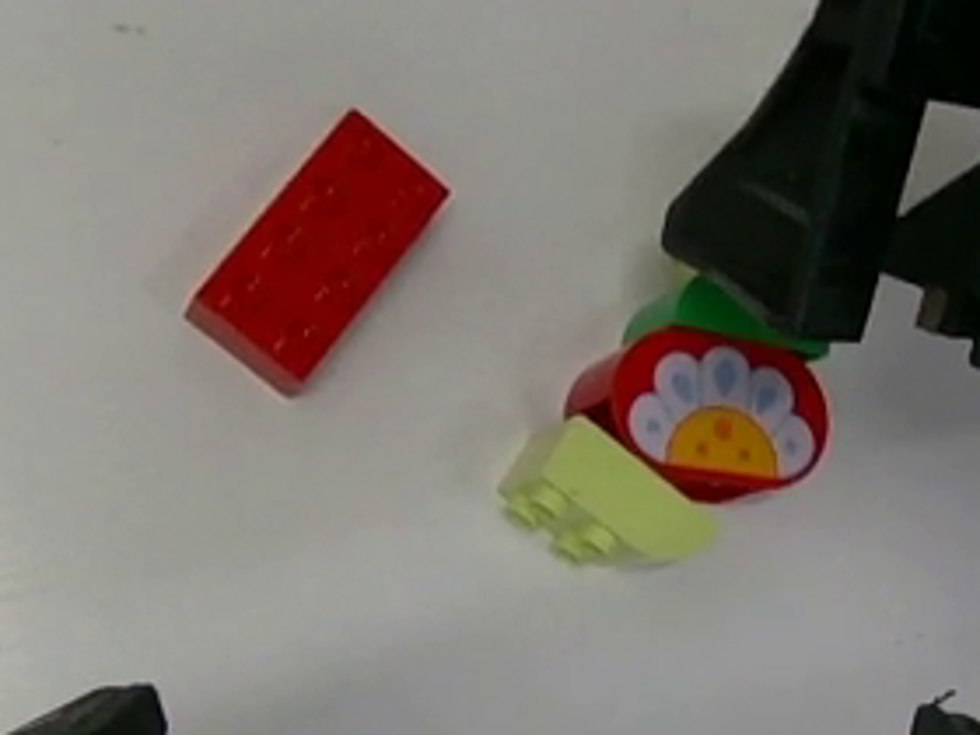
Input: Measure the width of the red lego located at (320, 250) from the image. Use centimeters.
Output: The red lego located at (320, 250): about 3.1 cm.
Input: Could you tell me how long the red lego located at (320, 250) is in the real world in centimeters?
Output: It measures roughly 6.6 cm.
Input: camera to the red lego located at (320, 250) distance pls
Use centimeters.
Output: About 32.5 cm from the camera.
